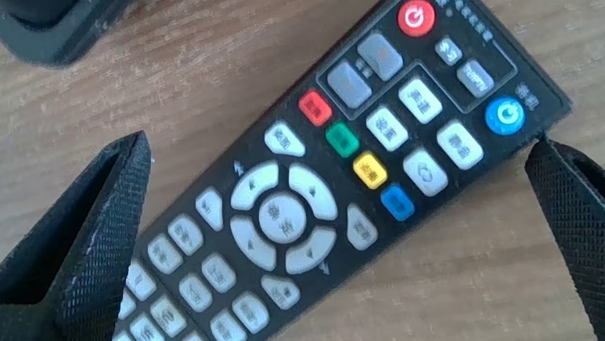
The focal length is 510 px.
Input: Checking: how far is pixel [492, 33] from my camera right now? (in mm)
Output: About 118 mm.
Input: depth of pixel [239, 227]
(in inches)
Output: About 5.9 in.
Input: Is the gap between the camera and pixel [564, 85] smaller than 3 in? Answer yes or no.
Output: No.
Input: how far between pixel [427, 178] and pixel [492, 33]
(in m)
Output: About 0.038 m.
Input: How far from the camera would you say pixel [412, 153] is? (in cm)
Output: About 12.9 cm.
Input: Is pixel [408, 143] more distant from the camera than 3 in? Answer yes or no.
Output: Yes.
